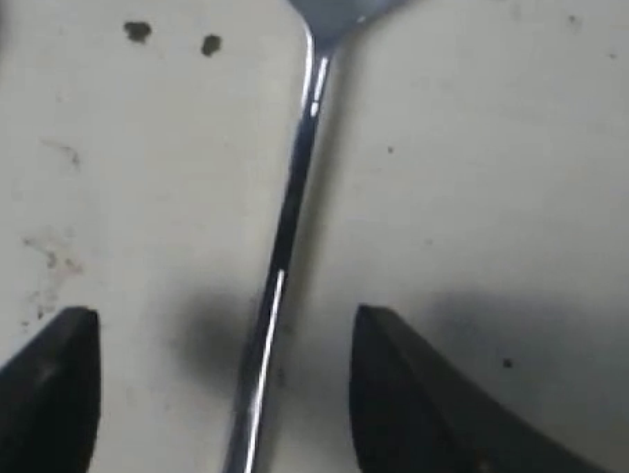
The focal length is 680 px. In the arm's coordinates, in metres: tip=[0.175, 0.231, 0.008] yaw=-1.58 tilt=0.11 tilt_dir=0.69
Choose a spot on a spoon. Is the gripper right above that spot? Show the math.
Spoon: pixel (323, 78)
Spot straight below the gripper: (233, 310)
Offset right in the image ~ 0.016 m
Offset up in the image ~ 0.047 m
Image right, in the arm's axes = (cos(yaw), sin(yaw)) = (cos(-1.58), sin(-1.58)) = (-0.009, -1.000)
Image up, in the arm's axes = (-sin(yaw), cos(yaw)) = (1.000, -0.009)
Move = offset right * image right + offset up * image up = 0.016 * (-0.009, -1.000) + 0.047 * (1.000, -0.009) = (0.047, -0.016) m
Goal = tip + move = (0.175, 0.231) + (0.047, -0.016) = (0.222, 0.215) m
Distance to move = sqrt(0.047**2 + (-0.016)**2) = 0.050 m
Lined up (within 0.02 m)? 0.050 >= 0.02, so no
